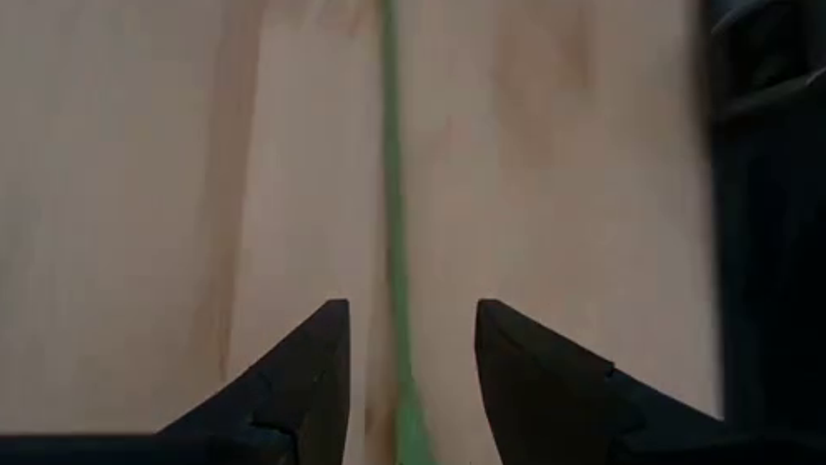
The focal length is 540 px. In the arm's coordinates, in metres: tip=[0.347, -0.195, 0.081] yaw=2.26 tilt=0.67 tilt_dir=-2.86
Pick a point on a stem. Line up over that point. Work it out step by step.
Stem: pixel (390, 179)
Where the gripper would land: (326, 347)
Gap right in the picture ≈ 0.022 m
Gap up in the picture ≈ 0.062 m
Picture right, in the arm's axes = (cos(yaw), sin(yaw)) = (cos(2.26), sin(2.26)) = (-0.636, 0.772)
Picture up, in the arm's axes = (-sin(yaw), cos(yaw)) = (-0.772, -0.636)
Move = gap right · picture right + gap up · picture up = 0.022 · (-0.636, 0.772) + 0.062 · (-0.772, -0.636) = (-0.062, -0.022) m
Goal = tip + move = (0.347, -0.195) + (-0.062, -0.022) = (0.285, -0.217) m
Distance to move = √((-0.062)² + (-0.022)²) = 0.066 m
Lined up before moving (within 0.02 m)? 0.066 ≥ 0.02, so no
